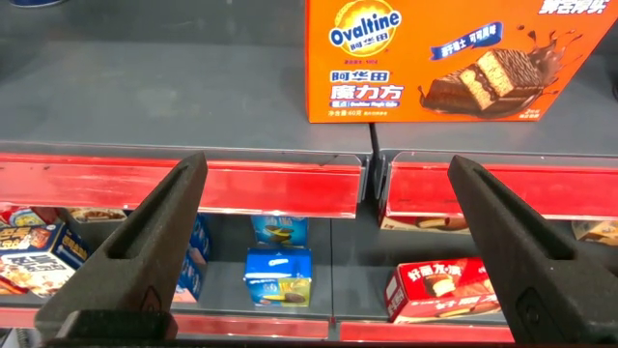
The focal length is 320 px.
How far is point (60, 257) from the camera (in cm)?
46.1
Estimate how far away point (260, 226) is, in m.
0.59
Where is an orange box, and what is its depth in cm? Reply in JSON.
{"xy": [455, 58], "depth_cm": 19.2}
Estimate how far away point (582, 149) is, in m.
0.21
